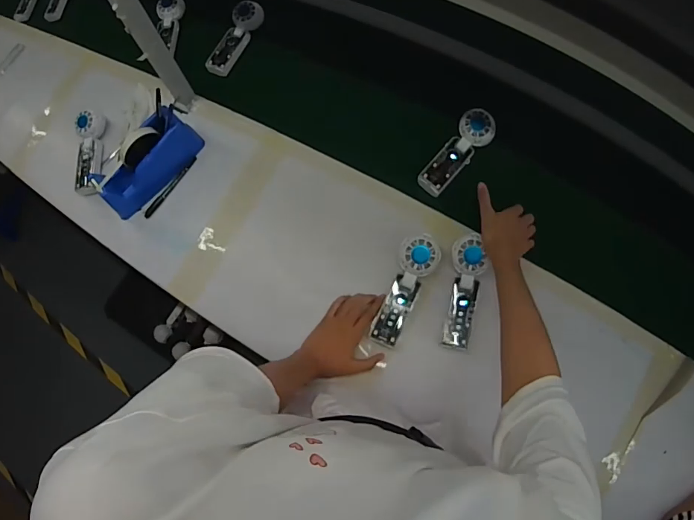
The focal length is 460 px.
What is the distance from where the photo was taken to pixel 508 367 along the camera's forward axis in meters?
0.48

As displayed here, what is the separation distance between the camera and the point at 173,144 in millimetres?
701

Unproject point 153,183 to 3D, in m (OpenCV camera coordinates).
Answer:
(-0.330, -0.129, 0.727)

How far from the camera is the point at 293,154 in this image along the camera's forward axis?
77.5 cm

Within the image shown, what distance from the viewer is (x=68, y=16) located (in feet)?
2.84

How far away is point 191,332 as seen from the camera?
135.7 cm

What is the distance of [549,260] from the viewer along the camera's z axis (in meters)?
0.71

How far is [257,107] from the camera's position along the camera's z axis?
784 millimetres

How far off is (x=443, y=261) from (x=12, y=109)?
1.00 metres

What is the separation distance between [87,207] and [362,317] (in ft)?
1.78

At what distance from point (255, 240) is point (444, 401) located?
0.40 m

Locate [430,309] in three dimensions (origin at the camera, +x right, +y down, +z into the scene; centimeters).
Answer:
(12.9, 7.7, 69.0)

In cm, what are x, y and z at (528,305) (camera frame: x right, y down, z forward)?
(22.3, 5.9, 52.8)

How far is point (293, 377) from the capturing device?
660mm

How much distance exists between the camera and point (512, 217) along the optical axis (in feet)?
2.15

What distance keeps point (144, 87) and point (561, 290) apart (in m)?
0.85

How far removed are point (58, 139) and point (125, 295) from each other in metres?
0.72
